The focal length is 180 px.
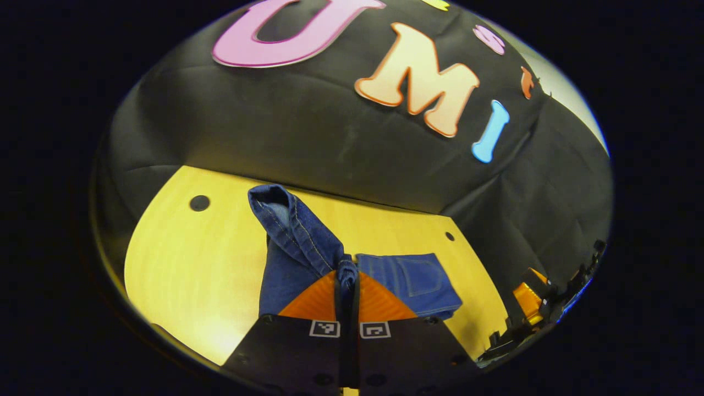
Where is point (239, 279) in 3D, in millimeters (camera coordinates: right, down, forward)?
(-201, 158, 239)

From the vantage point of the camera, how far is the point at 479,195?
72.2 cm

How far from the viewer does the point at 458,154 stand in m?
0.491

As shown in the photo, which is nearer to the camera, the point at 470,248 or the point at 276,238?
the point at 276,238

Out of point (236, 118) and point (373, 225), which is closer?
point (236, 118)

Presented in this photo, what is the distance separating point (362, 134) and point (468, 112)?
1.154ft

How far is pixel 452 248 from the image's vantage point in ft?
1.863

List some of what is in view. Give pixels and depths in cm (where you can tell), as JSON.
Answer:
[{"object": "jeans", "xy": [407, 280], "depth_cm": 34.6}, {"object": "table", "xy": [181, 264]}]

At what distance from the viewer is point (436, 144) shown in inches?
17.53

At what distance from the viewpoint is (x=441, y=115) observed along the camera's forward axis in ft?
1.227

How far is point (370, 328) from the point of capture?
0.204ft

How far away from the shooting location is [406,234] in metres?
0.531

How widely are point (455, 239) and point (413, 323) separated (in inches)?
27.63

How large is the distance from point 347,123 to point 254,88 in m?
0.227

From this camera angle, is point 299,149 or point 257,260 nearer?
point 257,260

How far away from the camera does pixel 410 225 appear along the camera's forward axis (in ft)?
1.894

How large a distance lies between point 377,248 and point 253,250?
0.295 metres

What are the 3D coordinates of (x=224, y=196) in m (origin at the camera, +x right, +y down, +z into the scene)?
(-0.323, -0.015, 0.363)
